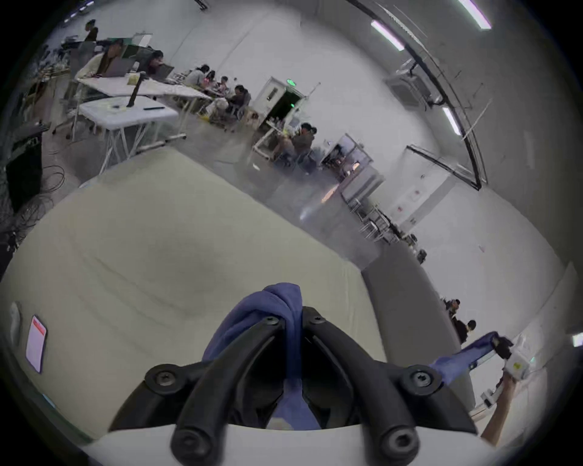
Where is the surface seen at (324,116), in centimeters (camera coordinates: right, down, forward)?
(120.3, -430.8, 532.2)

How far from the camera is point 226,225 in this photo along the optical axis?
2.796 feet

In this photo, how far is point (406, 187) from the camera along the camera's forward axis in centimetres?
668.4

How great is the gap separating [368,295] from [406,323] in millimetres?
447

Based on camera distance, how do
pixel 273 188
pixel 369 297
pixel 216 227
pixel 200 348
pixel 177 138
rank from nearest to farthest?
pixel 200 348 < pixel 216 227 < pixel 369 297 < pixel 177 138 < pixel 273 188

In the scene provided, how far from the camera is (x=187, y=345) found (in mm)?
383

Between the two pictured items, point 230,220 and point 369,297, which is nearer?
point 230,220

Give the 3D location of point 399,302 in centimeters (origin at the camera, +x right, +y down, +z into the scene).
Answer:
(79.9, 51.3, 106.0)

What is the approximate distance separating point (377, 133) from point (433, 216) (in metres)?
4.146

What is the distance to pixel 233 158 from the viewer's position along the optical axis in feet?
9.035

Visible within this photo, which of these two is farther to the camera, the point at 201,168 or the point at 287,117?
the point at 287,117

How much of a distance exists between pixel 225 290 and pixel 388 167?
778.6 centimetres

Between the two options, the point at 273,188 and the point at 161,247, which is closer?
the point at 161,247

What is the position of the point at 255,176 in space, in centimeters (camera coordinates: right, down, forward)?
(-61.7, -97.4, 280.0)

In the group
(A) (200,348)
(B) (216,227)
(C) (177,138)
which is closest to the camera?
(A) (200,348)

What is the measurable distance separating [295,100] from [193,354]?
22.754 feet

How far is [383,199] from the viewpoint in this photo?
23.429ft

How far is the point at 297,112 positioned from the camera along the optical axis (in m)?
5.291

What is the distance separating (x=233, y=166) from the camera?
251.6 centimetres

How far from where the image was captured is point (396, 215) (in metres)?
6.791

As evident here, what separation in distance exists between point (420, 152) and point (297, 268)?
7.124 m

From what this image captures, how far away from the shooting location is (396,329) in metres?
0.954

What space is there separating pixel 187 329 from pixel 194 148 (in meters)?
2.608
